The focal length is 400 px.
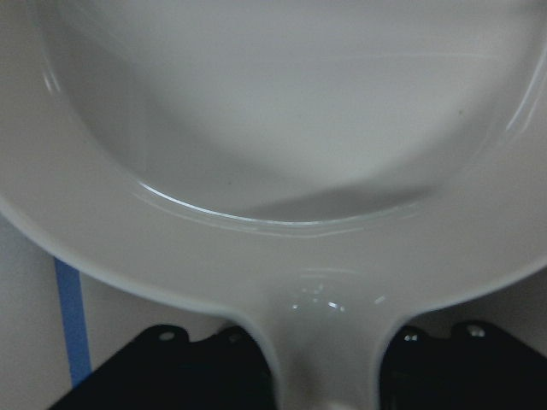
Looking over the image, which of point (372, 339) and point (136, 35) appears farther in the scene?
point (136, 35)

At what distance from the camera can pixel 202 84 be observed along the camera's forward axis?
0.524 feet

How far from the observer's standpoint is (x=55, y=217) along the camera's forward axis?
12.3cm

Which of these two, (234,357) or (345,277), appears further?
(345,277)

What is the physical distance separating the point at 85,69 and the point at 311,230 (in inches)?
4.29

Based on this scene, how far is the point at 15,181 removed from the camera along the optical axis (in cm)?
11.9

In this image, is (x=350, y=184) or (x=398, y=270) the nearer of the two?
(x=398, y=270)

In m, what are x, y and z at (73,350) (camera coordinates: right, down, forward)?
(-0.092, 0.065, 0.177)

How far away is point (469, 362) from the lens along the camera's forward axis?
87mm

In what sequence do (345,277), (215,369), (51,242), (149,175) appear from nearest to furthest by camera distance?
(215,369)
(51,242)
(345,277)
(149,175)

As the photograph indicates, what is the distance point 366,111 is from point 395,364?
4.17 inches

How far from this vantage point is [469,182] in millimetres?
171

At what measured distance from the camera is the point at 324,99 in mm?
163

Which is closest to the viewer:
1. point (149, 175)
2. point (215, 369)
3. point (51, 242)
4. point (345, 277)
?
point (215, 369)

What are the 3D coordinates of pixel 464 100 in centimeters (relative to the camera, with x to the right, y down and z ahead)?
(7.7, -4.3, 16.7)

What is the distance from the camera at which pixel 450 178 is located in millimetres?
172

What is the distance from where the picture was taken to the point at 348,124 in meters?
0.17

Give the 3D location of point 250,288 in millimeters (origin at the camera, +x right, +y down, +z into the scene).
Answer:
(-10, 29, 136)

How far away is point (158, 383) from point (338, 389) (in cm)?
5.9

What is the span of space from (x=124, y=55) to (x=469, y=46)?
13.9cm

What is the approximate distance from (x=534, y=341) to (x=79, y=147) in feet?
0.71

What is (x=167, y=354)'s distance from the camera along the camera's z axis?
0.289ft

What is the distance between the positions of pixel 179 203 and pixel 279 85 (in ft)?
0.20
